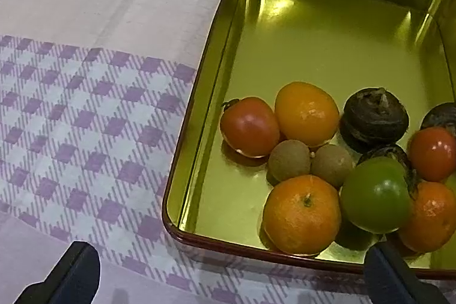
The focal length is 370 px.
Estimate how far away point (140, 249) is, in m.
0.198
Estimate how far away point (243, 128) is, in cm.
20.5
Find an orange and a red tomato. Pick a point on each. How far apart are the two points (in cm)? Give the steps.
Orange: pixel (301, 209), depth ≈ 17.5 cm
Red tomato: pixel (432, 152), depth ≈ 18.4 cm
Offset in the image plane ≈ 8.2 cm
Depth offset = 18.4 − 17.5 = 0.9 cm
Total distance = √(offset in the image plane² + depth offset²) = √(8.2² + 0.9²) = 8.2 cm
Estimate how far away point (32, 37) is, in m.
0.282
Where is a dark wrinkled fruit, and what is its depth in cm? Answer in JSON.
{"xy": [455, 117], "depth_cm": 20.3}
